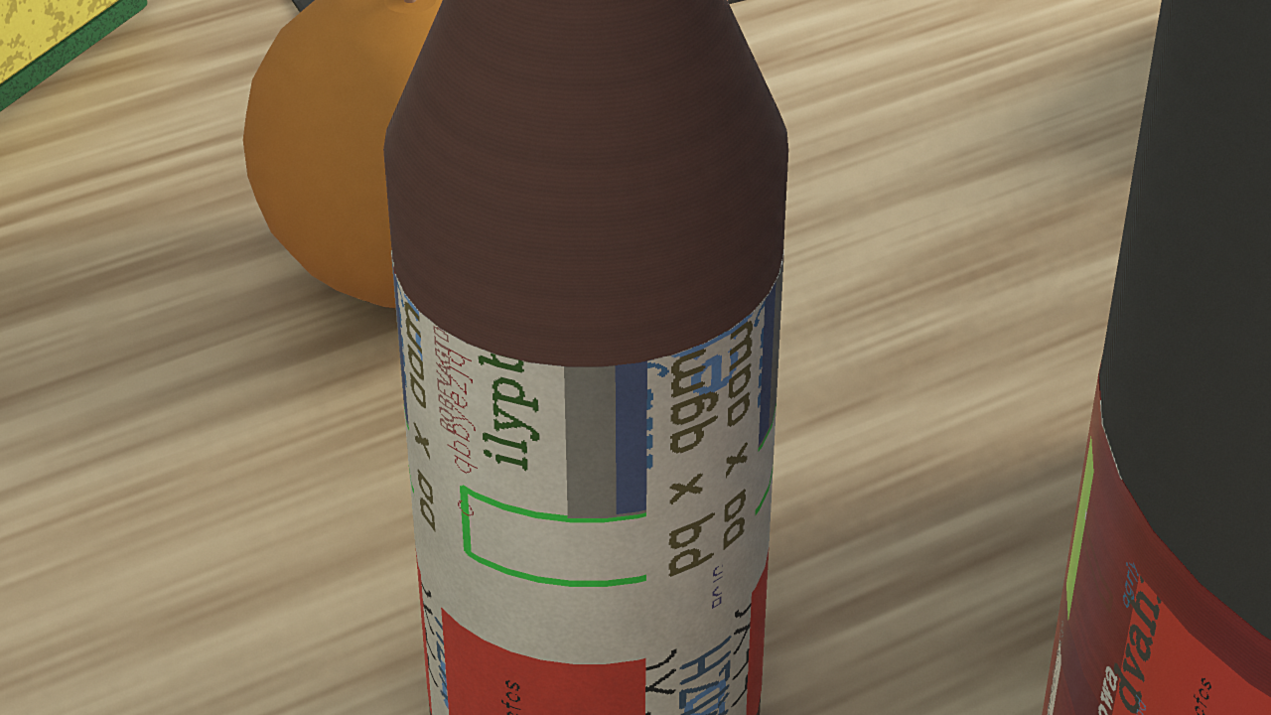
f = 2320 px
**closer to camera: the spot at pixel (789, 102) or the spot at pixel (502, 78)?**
the spot at pixel (502, 78)

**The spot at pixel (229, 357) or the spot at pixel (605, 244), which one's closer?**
the spot at pixel (605, 244)

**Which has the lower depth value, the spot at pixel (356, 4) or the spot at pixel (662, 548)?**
the spot at pixel (662, 548)

